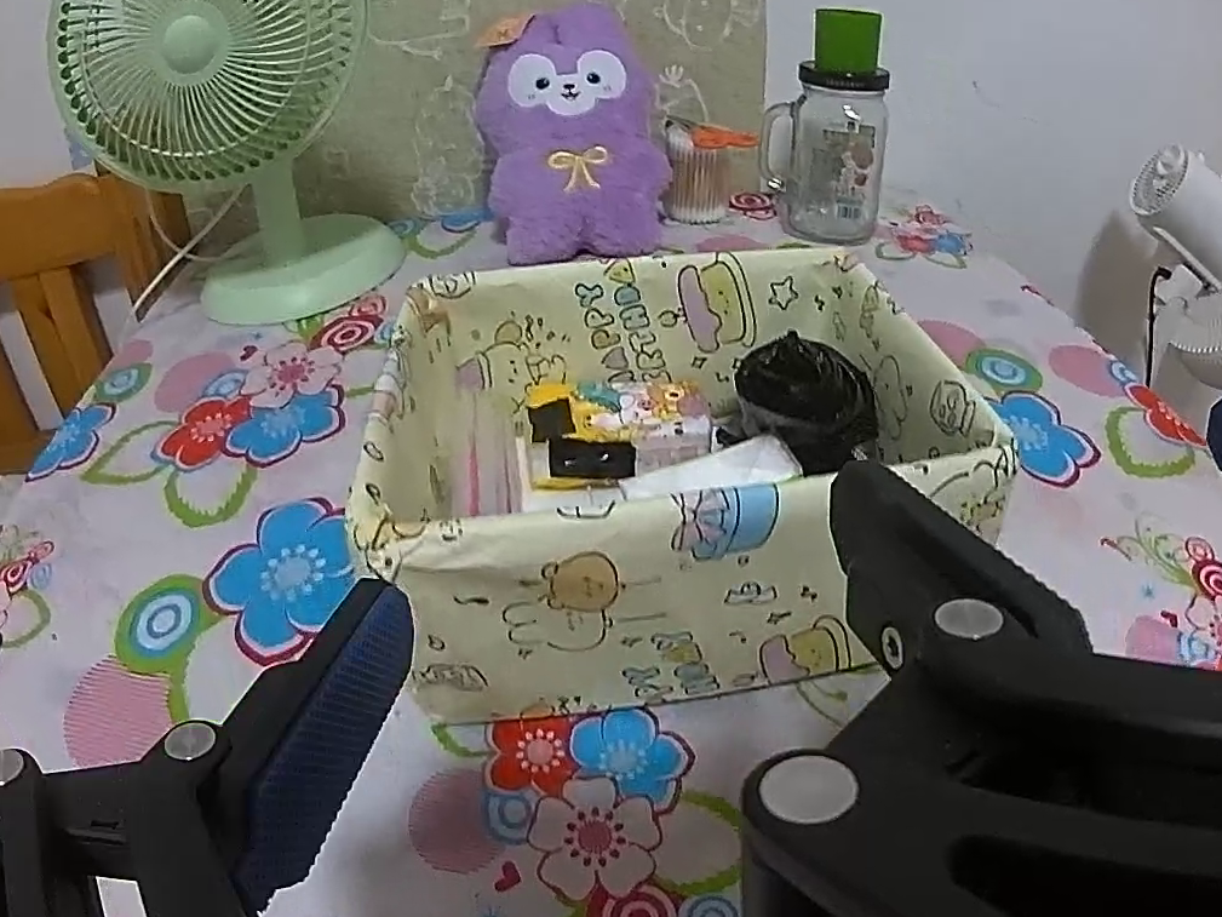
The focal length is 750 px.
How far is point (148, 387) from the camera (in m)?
0.407
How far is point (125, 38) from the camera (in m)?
0.313
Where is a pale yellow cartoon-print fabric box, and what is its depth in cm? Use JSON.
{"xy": [602, 600], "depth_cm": 19.7}
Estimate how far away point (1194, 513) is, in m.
0.316
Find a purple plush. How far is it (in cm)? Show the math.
Location: (583, 173)
Edge pixels: (491, 148), (650, 122)
Apparent size = √((650 − 491)² + (148 − 122)²) = 161 px
Real size ≈ 12.4 cm
Distance from the camera = focal length × real size / apparent size = 750 × 12.4 / 161 = 57.8 cm
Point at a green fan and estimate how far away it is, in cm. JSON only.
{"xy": [205, 26], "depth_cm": 32.6}
